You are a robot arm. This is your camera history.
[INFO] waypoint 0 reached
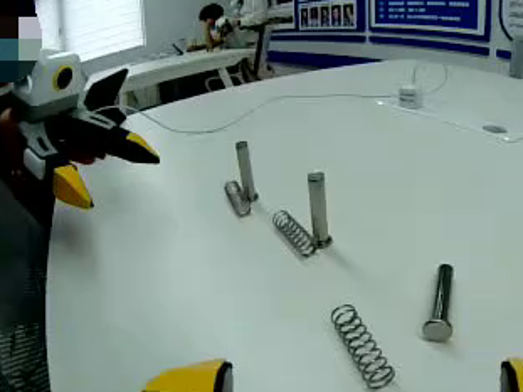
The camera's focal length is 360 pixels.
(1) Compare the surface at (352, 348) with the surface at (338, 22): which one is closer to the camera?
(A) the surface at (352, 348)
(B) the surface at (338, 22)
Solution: A
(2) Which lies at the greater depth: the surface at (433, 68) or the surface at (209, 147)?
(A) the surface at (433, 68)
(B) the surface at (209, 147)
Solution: A
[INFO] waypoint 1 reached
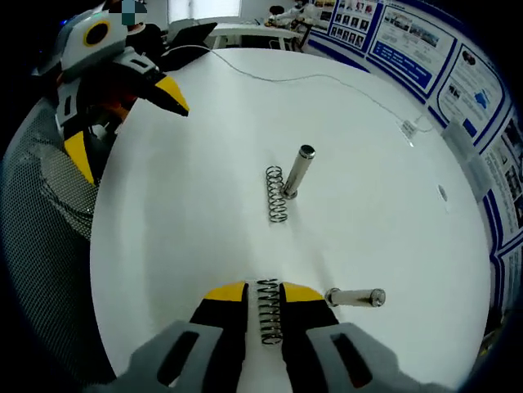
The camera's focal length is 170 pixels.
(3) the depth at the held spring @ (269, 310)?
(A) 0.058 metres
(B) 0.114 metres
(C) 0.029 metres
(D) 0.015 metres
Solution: B
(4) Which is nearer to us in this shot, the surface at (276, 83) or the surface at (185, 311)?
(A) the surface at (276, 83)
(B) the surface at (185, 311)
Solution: B
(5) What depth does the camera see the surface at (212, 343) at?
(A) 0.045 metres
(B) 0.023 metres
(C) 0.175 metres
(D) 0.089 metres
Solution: A
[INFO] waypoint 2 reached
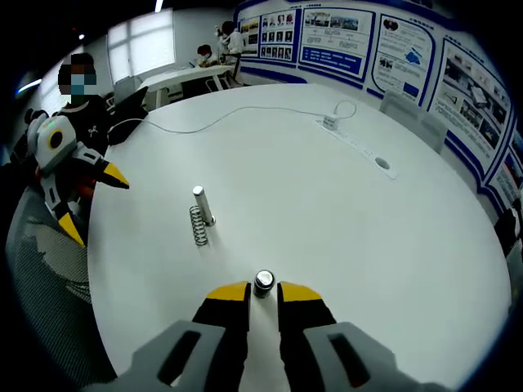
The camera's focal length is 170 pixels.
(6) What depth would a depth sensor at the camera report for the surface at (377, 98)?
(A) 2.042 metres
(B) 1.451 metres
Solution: B
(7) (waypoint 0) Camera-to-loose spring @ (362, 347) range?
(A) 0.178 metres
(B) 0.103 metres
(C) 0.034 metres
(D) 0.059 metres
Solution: A
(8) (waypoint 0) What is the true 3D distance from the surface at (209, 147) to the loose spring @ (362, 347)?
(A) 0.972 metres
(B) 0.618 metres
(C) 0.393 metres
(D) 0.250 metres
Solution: C
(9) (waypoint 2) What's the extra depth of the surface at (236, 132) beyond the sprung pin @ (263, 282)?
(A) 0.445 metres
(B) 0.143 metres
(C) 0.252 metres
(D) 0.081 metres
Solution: C
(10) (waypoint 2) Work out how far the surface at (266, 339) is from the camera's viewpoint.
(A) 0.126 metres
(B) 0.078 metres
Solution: A
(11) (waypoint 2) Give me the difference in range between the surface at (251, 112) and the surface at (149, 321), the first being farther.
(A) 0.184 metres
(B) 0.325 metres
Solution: B
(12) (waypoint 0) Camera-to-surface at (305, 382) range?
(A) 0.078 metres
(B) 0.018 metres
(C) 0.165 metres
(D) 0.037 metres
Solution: C
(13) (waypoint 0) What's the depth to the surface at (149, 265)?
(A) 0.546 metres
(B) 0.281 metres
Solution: B
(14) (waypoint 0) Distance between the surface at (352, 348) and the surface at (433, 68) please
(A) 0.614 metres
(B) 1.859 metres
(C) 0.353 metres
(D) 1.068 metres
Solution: D
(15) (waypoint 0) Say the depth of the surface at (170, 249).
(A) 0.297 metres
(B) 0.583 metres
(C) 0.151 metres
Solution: A
